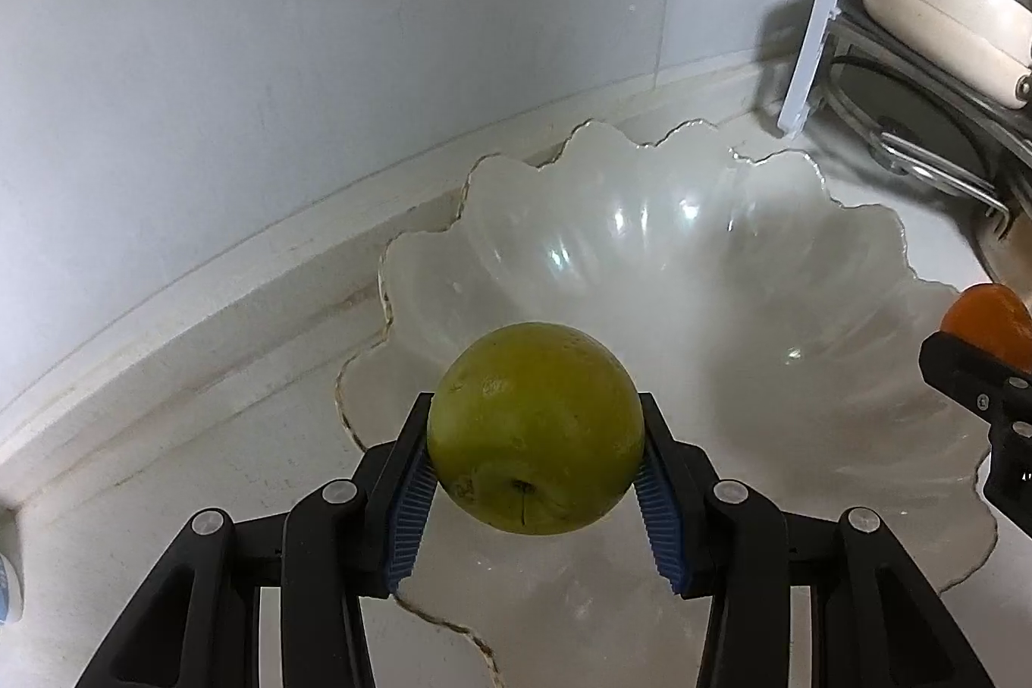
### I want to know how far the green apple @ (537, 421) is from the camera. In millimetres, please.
83 mm

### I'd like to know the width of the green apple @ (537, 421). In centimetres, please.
4.4 cm

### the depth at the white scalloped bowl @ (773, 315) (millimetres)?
231 mm

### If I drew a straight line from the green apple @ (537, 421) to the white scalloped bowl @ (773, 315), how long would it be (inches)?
7.8 in

